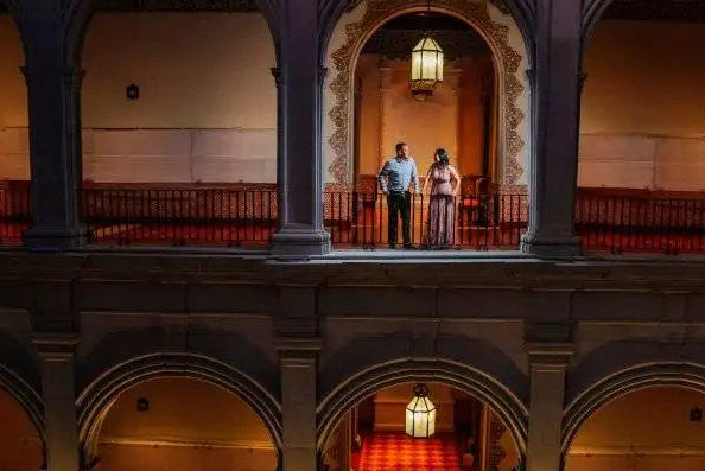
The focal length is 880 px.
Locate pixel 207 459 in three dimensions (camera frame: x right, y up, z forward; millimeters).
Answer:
(-2369, -3668, 14485)

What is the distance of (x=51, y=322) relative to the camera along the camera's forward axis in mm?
11086

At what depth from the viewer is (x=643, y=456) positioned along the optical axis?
1385 cm

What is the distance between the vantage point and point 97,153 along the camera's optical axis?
1451 centimetres

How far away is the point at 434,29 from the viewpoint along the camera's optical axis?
50.6ft

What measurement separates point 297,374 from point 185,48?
20.2 ft

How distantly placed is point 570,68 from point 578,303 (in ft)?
9.16

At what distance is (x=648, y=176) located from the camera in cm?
1381

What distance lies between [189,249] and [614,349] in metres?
5.35

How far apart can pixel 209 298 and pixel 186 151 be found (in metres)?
4.12

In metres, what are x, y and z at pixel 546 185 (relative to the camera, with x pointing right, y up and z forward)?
(2.33, 0.60, 10.52)

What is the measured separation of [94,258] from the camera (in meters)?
10.8

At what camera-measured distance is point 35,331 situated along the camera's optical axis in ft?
36.5

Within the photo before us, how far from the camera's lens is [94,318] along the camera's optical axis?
36.4ft

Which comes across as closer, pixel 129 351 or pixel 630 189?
pixel 129 351

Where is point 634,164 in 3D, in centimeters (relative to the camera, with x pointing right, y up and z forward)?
(448, 114, 1383)

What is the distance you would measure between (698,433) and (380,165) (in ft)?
23.0

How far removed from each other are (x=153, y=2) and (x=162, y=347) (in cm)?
602

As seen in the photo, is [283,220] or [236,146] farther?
[236,146]

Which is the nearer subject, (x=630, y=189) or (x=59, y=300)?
(x=59, y=300)

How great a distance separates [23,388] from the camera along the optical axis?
37.3 feet
